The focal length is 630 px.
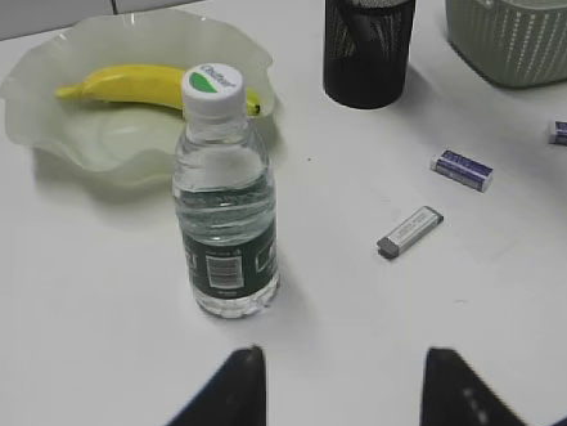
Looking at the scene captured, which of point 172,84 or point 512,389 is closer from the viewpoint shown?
point 512,389

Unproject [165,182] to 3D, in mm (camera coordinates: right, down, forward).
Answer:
(-94, -25, 514)

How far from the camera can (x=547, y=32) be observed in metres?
0.537

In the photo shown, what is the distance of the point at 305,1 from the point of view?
71.3 centimetres

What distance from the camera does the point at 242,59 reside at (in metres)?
0.558

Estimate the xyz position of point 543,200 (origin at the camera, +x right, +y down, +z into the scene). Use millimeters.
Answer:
(207, -10, 493)

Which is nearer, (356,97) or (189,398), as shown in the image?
(189,398)

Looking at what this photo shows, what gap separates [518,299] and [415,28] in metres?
0.356

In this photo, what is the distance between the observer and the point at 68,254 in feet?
1.523

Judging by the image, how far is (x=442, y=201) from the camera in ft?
1.625

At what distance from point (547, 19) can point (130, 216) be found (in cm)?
37.9

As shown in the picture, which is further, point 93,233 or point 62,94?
point 62,94

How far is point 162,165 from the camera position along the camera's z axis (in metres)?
0.484

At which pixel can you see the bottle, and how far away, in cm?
(224, 202), 34.1 cm

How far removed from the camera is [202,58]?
585mm

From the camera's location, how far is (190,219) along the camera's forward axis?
0.351 m

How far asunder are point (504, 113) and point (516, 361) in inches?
10.30

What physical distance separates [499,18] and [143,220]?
0.345m
